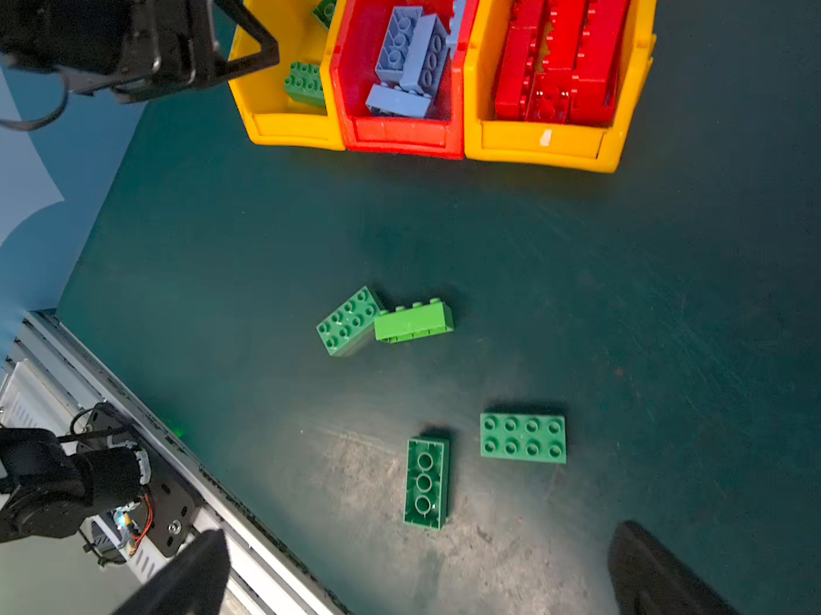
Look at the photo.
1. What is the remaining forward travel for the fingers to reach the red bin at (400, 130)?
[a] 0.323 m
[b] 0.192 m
[a]
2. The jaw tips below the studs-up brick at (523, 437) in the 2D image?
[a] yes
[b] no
[a]
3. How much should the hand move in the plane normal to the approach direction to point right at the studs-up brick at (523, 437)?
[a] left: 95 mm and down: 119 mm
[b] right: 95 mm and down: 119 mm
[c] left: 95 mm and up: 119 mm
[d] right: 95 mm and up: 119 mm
[b]
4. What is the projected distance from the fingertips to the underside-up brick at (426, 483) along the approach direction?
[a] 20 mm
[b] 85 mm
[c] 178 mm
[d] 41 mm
[c]
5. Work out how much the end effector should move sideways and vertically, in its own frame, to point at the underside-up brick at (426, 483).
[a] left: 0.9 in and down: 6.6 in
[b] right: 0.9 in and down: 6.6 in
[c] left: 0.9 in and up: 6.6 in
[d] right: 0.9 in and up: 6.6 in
[b]
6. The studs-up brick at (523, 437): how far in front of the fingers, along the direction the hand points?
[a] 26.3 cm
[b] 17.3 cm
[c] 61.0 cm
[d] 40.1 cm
[b]
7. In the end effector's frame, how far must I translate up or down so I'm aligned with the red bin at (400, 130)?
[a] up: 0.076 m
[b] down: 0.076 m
[a]
